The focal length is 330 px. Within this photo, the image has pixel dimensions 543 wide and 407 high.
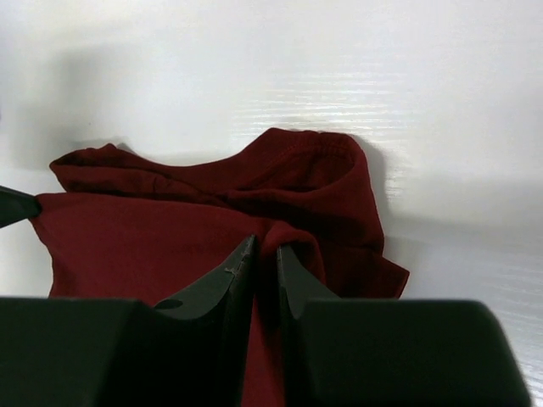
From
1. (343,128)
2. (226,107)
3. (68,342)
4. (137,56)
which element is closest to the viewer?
(68,342)

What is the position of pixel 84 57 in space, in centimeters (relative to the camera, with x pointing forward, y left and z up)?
(28.2, 16.7, 12.4)

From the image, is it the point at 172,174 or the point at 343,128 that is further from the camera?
the point at 172,174

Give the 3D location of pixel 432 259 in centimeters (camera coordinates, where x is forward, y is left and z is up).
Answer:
(17.4, -8.0, -3.0)

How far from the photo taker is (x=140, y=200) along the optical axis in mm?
218

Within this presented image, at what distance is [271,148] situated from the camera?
19.9cm

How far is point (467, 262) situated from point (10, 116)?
1.403ft

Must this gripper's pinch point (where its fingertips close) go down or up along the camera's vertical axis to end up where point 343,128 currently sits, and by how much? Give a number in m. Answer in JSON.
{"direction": "up", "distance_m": 0.060}

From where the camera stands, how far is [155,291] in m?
0.218

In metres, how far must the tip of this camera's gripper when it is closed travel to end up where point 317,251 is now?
0.027

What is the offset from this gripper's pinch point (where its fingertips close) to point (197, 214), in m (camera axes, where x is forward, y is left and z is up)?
(0.050, 0.043, 0.011)

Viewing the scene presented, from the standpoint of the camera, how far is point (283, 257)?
4.60 inches

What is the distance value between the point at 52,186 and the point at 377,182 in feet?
0.997

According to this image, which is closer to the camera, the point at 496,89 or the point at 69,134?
the point at 496,89

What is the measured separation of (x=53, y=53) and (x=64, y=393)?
0.365 metres

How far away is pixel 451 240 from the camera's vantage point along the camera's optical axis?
0.554ft

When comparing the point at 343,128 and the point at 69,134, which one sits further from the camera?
the point at 69,134

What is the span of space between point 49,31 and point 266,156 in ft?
0.852

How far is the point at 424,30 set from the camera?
167 mm

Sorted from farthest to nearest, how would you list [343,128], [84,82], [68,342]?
[84,82] → [343,128] → [68,342]

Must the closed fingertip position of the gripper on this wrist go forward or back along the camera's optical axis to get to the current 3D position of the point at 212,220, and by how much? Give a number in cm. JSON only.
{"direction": "forward", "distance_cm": 4.5}

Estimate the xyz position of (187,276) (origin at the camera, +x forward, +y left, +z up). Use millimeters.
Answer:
(207, 57, -47)

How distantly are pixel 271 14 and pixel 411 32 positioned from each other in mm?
85

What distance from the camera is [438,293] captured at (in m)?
0.173

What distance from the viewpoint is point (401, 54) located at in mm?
172

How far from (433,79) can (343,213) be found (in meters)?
0.082

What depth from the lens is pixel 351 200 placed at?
173 mm
